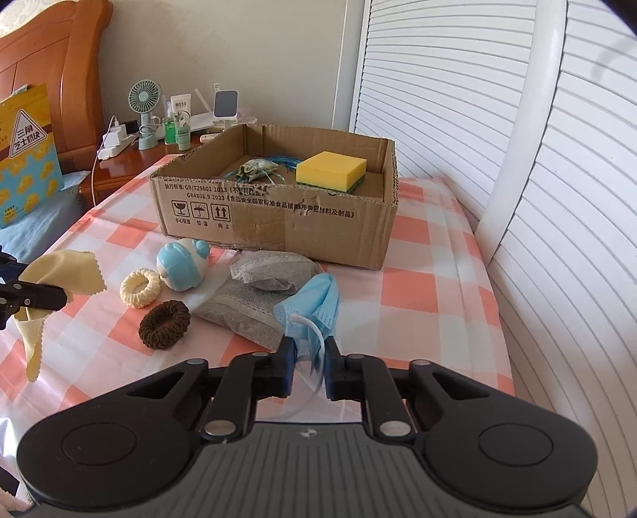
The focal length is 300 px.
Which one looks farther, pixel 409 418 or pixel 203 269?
pixel 203 269

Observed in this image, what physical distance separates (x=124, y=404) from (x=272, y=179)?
1.199ft

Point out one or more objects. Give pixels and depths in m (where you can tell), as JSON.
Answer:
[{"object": "cream hair tie", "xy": [140, 287]}, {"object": "brown hair tie", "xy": [164, 319]}, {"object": "blue toy", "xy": [181, 264], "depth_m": 0.231}, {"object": "blue face mask", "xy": [315, 303]}]

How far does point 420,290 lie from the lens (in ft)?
0.891

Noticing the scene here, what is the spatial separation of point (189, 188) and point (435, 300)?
0.257 metres

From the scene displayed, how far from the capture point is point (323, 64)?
819 millimetres

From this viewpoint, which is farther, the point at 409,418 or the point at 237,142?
the point at 237,142

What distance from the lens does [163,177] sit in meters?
0.261

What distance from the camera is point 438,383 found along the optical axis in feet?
0.264

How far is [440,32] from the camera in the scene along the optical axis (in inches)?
15.55

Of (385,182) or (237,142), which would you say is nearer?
(385,182)

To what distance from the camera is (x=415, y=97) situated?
54.6 centimetres

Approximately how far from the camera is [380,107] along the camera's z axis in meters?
0.721

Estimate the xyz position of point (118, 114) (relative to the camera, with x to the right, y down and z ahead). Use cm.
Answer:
(-66.9, -54.9, 77.1)

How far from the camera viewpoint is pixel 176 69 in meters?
0.733

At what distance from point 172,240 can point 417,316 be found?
0.269 m

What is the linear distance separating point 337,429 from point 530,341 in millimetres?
347

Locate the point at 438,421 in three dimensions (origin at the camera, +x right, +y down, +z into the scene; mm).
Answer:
(32, 38, 63)
